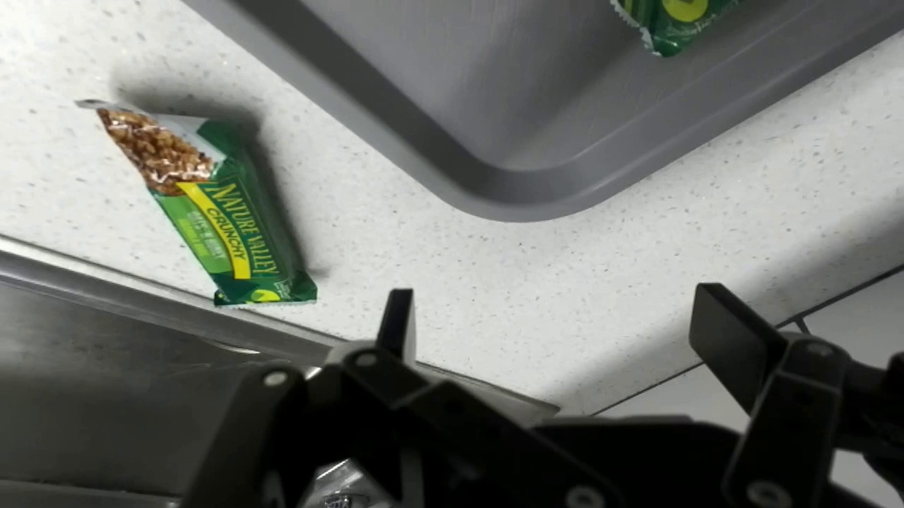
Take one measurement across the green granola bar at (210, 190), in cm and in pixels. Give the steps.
Actual size ≈ 4.6 cm
Endpoints: (169, 219), (254, 160)
Apparent size = √((254 - 169)² + (219 - 160)²) = 103 px
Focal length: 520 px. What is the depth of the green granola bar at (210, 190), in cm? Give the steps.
Depth = focal length · actual size / apparent size = 520 · 4.6 / 103 = 23.2 cm
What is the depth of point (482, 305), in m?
0.333
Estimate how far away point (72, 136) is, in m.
0.215
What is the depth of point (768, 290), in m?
0.342
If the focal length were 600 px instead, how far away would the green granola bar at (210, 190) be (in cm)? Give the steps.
Depth = focal length · actual size / apparent size = 600 · 4.6 / 103 = 26.8 cm
